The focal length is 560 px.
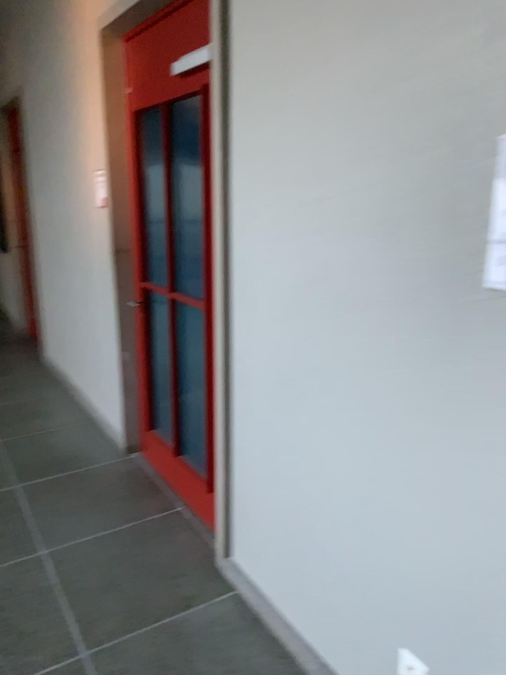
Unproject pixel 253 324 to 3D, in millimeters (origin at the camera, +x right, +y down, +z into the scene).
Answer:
(4, -21, 2055)

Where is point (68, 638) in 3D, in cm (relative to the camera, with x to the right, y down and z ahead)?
(-67, 112, 203)

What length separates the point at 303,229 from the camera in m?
1.73

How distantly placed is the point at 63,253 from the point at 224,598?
3.30 metres

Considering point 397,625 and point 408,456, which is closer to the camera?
point 408,456

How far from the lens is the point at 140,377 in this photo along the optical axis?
3383 millimetres

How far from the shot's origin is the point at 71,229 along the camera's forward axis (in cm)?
434

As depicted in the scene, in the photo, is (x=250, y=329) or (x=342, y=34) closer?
(x=342, y=34)

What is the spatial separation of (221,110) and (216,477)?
1.46 m

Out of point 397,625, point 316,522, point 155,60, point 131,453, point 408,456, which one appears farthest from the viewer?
point 131,453

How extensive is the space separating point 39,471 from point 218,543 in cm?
132

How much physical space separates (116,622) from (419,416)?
1.47 metres

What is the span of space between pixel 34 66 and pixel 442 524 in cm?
452

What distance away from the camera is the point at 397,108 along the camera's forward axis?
133 centimetres

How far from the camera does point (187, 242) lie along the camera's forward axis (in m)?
2.80

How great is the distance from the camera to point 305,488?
6.22 ft

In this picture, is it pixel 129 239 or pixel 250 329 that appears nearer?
pixel 250 329

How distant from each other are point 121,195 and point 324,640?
252cm

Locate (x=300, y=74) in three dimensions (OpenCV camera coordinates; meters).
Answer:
(0.14, -0.75, 1.63)

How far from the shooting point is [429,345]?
1341 mm

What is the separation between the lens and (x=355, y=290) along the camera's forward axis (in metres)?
1.55

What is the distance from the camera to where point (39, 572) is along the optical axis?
2375 mm

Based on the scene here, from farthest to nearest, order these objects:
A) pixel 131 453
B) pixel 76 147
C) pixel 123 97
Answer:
1. pixel 76 147
2. pixel 131 453
3. pixel 123 97
